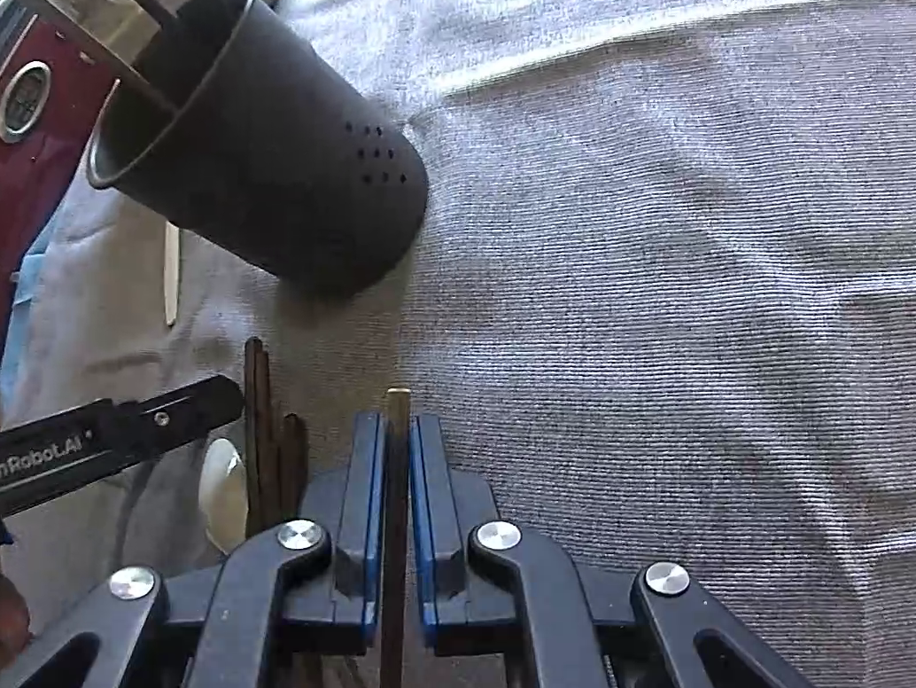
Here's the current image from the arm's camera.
The grey cloth at (727, 50) and the black holder at (275, 162) are 15.9 centimetres apart.
The estimated width of the black holder at (275, 162) is 6.9 centimetres.
The grey cloth has a depth from the camera of 15.2 centimetres.
